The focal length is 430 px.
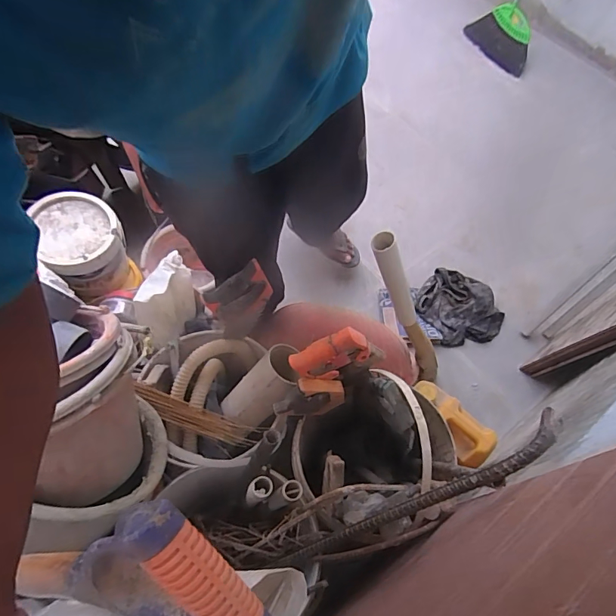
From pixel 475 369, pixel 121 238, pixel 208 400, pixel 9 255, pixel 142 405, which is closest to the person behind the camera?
pixel 9 255

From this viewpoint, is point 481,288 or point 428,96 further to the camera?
point 428,96

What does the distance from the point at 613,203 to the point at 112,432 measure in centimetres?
161.1

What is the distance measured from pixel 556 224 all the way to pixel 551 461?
3.924ft

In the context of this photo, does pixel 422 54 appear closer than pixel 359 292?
No

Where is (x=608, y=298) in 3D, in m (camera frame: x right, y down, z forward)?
(0.816, -0.020, 1.133)

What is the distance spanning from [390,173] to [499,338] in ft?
2.370

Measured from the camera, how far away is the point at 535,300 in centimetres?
131.5

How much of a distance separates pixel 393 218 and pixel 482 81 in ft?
3.010

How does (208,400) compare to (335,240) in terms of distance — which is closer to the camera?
(208,400)

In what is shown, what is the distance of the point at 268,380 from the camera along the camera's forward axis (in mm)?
753

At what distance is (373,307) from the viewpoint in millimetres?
1342

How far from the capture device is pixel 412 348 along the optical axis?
1.069 metres

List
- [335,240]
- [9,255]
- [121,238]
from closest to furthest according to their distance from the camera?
1. [9,255]
2. [121,238]
3. [335,240]

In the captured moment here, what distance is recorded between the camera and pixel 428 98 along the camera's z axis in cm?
198.5

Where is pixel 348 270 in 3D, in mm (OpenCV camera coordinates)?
(135, -109, 1396)

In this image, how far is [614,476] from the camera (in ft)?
0.986

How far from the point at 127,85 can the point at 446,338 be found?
114.3 cm

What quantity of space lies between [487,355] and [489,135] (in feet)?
3.436

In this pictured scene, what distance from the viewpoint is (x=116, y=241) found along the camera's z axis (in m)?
1.062

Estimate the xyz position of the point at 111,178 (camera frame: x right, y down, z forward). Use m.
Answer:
(-0.592, -0.378, 1.414)

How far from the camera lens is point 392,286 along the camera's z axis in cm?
82.0

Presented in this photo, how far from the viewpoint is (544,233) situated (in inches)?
57.93
